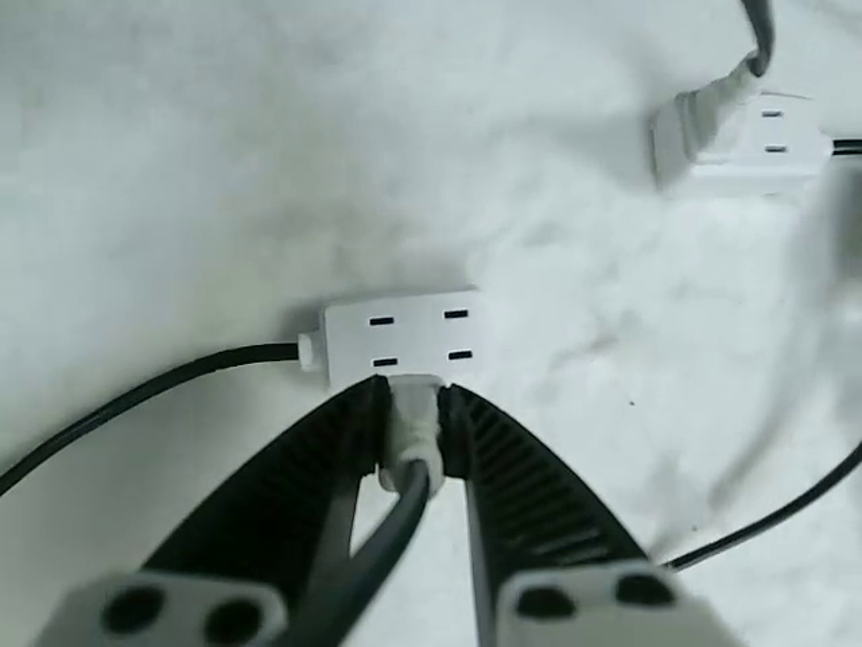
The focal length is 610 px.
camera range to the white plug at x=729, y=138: 19.1cm
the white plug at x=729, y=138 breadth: 5.7cm
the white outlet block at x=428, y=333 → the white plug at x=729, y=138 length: 11.1cm
